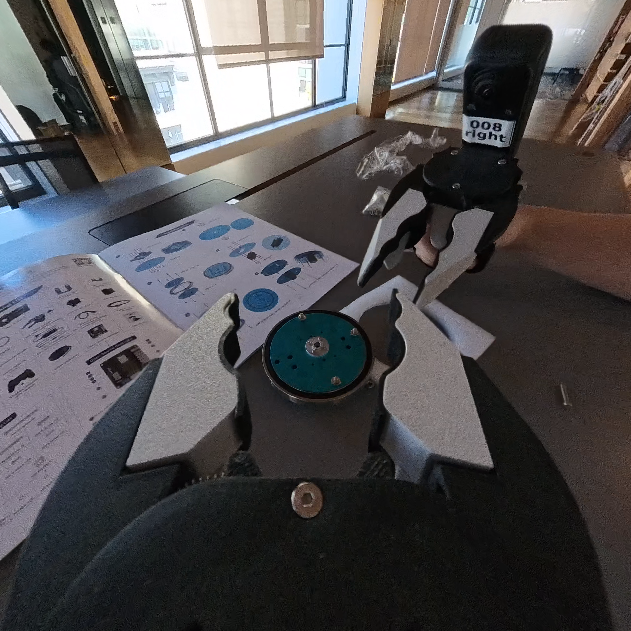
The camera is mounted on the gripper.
### More than 5 centimeters between the camera and the spot at column 473, row 423? Return JSON.
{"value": true}

### Please tell me the depth of the spot at column 489, row 443 as seen from the camera. I need it in centimeters. A rough figure will do. Return JSON.
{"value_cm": 6}

### what is distance of the spot at column 420, row 222 to the camera
I need it in centimeters. A rough figure will do. Return JSON.
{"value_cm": 23}

### Say which is nearer to the lens: the spot at column 413, row 225 or the spot at column 307, row 101. Return JSON.
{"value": "spot at column 413, row 225"}

### Please report the distance between the lens and the spot at column 629, row 80. I need it in centimeters. A rough figure will do. Return JSON.
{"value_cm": 295}

### Where along the depth axis is the spot at column 547, row 114, counting from the camera in centimeters? A rough figure will do. Return JSON.
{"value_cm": 468}

### If I drew a straight line from the spot at column 547, row 114 to the spot at column 307, row 101, how long would it be in centimeters? A rough figure will do. Return JSON.
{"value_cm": 426}

